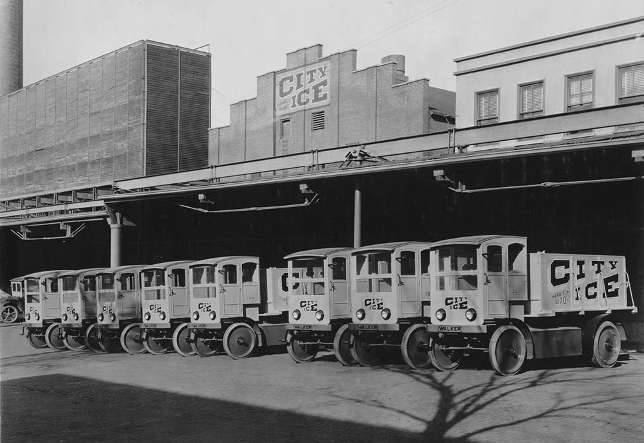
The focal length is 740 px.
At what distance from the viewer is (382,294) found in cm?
1658

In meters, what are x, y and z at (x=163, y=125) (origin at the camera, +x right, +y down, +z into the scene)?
(-8.84, -5.38, 41.22)

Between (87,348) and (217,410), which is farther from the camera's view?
(87,348)

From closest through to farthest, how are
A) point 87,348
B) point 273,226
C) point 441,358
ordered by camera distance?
1. point 441,358
2. point 87,348
3. point 273,226

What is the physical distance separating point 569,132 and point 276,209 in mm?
13369

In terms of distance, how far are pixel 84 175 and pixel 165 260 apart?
1181cm

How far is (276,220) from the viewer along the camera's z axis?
29.9 metres

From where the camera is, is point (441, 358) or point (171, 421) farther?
point (441, 358)

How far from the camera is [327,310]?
683 inches

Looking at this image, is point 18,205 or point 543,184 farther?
point 18,205

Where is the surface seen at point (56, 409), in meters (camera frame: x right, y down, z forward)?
(-4.65, 3.29, 12.95)

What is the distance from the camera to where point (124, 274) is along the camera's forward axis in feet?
72.1

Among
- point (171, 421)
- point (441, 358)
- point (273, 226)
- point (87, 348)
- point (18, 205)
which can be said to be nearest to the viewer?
point (171, 421)

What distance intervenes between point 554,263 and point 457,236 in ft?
28.7

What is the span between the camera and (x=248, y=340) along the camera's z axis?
777 inches

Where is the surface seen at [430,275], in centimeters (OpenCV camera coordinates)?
(233, 116, 1590)

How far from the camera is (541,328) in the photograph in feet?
52.3

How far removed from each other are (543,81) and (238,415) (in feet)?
64.4

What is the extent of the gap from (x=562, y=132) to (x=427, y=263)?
5036mm

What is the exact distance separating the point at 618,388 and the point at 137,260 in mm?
26468

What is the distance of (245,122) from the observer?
149 ft

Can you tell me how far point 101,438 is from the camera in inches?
412

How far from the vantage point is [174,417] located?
11859 mm
